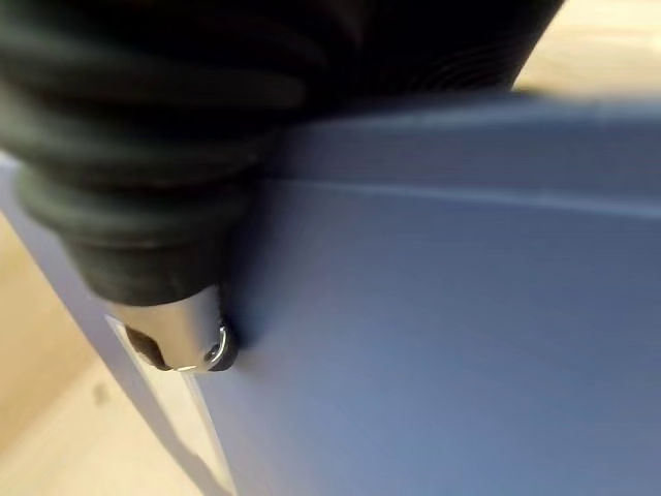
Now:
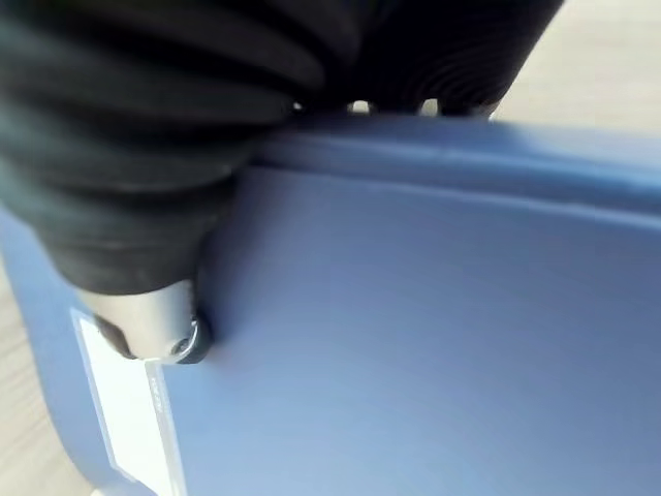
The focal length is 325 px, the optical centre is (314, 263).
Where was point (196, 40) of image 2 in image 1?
on the gripper
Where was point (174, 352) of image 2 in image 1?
on the gripper
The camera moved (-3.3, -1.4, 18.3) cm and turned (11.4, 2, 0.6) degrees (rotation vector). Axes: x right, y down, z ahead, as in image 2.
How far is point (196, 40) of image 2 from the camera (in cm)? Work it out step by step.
Match in image 1: it moves with the camera, so can't triangulate
Estimated depth ≈ 4.2 cm
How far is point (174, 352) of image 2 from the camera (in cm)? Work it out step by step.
Match in image 1: it moves with the camera, so can't triangulate
Estimated depth ≈ 9.5 cm
